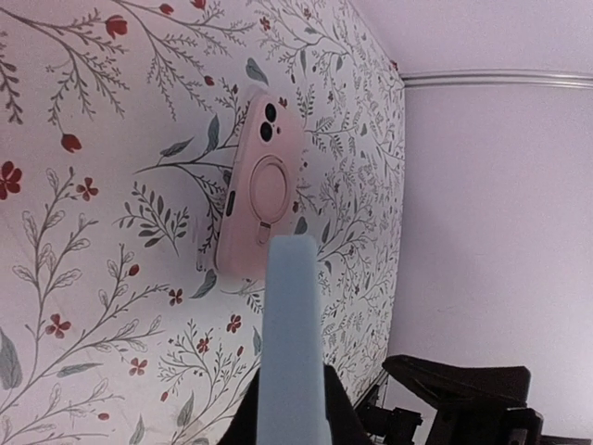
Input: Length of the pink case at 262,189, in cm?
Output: The estimated length of the pink case at 262,189 is 14.9cm.
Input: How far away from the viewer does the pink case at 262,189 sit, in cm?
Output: In this image, the depth of the pink case at 262,189 is roughly 25.1cm.
